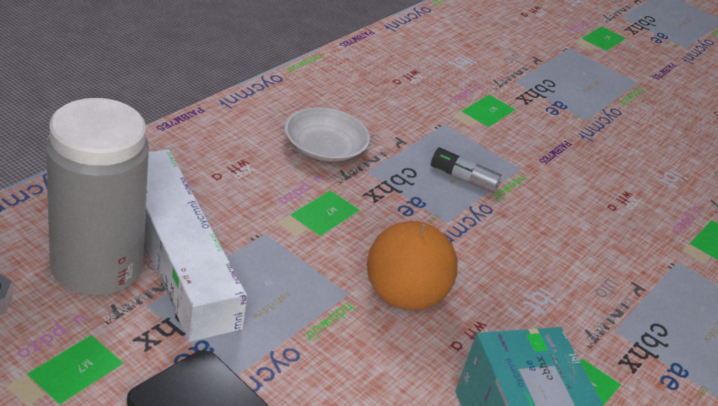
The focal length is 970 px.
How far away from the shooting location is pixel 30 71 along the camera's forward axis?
251.4cm

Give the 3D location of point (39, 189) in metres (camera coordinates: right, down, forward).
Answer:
(-0.282, -0.012, 0.859)

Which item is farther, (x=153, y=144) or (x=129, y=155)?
(x=153, y=144)

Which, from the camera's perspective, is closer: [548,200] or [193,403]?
[193,403]

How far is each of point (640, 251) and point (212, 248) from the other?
42.2cm

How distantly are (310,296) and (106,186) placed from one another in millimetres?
203

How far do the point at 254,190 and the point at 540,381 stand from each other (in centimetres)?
34.4

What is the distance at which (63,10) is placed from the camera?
9.098ft

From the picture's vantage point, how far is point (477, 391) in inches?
28.40

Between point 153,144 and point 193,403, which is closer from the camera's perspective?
point 193,403

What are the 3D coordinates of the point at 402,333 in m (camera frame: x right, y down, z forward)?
(0.036, 0.108, 0.801)

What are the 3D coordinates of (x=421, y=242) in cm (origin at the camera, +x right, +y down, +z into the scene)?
(5.0, 3.2, 78.7)

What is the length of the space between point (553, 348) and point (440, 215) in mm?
241

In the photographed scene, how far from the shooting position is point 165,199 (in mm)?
818

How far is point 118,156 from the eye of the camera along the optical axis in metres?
0.692

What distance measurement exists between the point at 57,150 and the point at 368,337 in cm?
28.4

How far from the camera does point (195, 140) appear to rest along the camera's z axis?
95.4cm

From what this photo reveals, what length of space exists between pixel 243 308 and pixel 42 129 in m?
1.735

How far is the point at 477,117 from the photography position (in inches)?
42.38

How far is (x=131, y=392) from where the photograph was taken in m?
0.697

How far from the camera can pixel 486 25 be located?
1250 mm
